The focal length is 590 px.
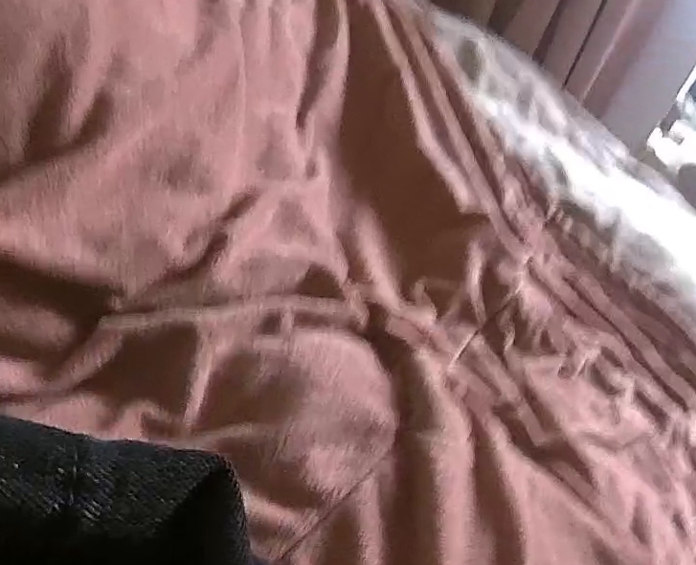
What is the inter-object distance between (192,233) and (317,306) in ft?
0.199

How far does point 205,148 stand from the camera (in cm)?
26.4

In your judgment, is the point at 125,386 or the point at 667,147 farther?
the point at 667,147

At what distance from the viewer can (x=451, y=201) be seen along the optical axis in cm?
39.9

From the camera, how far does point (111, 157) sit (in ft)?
0.720

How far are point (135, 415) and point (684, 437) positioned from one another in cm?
45.1

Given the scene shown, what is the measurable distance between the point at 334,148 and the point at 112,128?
7.58 inches

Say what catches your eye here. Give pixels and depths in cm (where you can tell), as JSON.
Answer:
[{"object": "rumpled brown blanket", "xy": [120, 210], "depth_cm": 21.7}, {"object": "black pants", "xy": [63, 545]}]

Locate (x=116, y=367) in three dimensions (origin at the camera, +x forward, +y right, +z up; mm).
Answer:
(192, -80, -28)

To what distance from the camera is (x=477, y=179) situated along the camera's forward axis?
0.438 metres

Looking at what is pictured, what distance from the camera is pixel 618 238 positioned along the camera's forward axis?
61.9 centimetres

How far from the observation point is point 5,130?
0.631 feet

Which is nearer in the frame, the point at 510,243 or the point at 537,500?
the point at 537,500

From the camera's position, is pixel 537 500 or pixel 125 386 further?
pixel 537 500

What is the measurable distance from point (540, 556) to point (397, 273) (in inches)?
7.24

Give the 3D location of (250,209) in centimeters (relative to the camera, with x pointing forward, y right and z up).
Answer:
(26.8, -4.3, 3.4)

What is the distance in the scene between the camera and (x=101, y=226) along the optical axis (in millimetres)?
208

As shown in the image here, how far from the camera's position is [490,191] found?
1.504 ft
